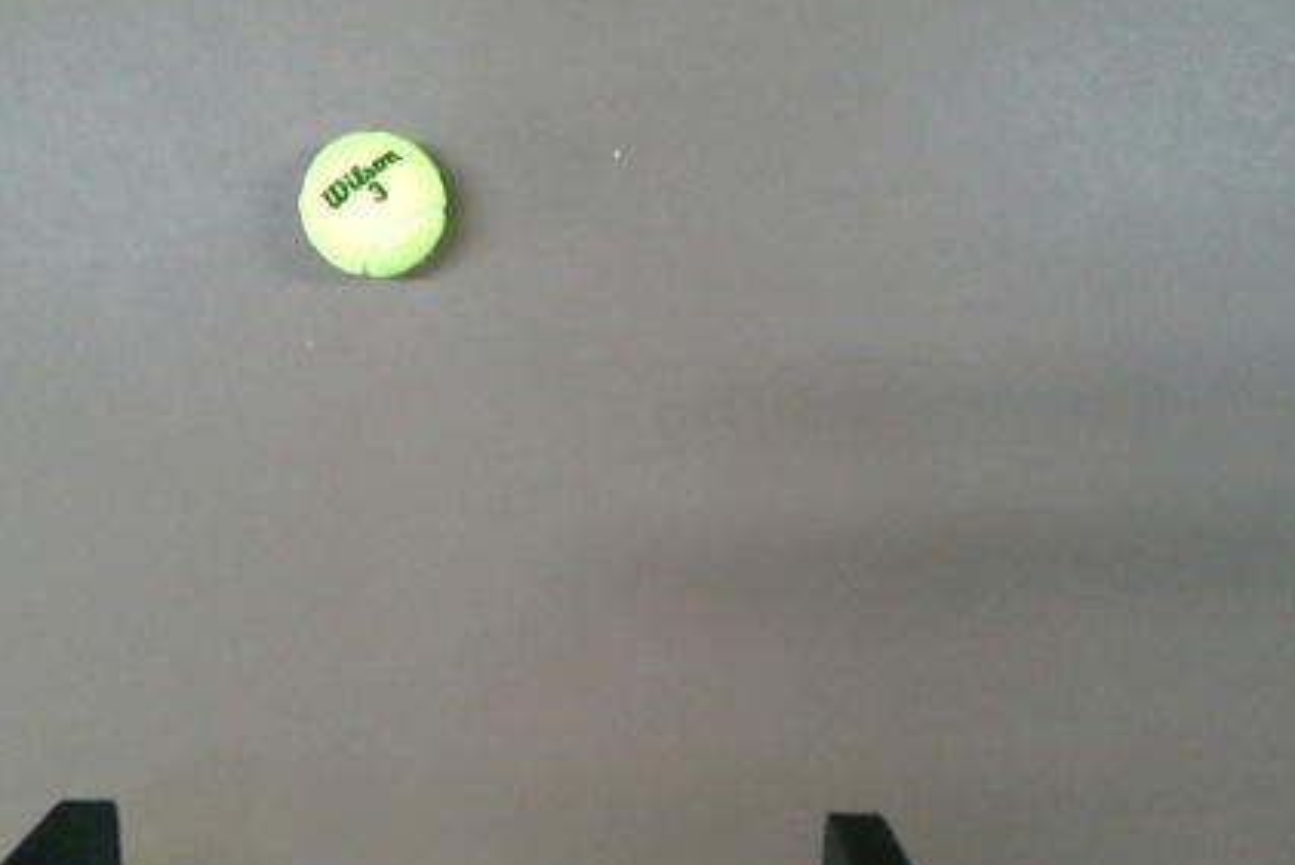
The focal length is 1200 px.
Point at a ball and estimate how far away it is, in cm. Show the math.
Position in the image: (373, 204)
Endpoints: (296, 204), (447, 204)
Size in pixels = 447 - 296 = 151 px
Actual size ≈ 7.0 cm
Distance = focal length * actual size / size in pixels = 1200 * 7.0 / 151 = 55.6 cm
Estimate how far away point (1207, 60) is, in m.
0.602
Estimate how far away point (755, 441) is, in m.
0.623
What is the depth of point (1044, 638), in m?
0.641
